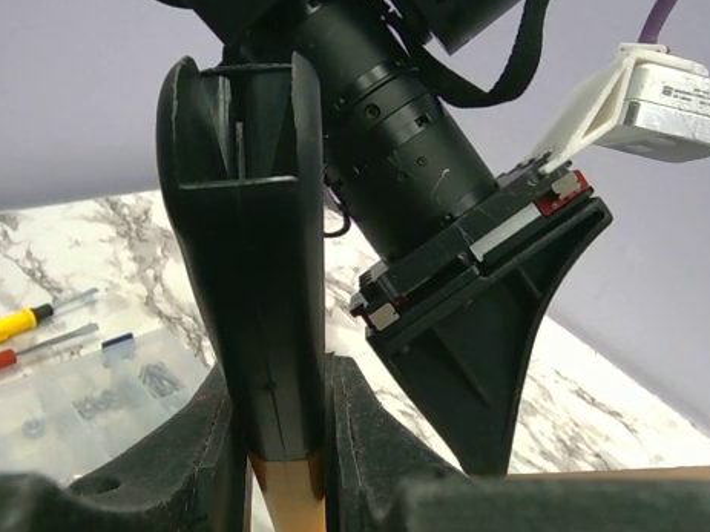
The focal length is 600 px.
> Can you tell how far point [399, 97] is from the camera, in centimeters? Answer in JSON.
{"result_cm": 22.3}
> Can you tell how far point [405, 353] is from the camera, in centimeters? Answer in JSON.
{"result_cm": 23.4}
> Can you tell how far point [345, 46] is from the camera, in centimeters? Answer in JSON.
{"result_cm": 21.9}
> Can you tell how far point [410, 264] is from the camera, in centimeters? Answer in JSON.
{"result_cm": 21.9}
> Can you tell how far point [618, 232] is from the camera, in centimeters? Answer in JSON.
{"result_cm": 66.2}
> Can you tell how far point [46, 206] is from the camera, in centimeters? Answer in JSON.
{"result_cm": 68.5}
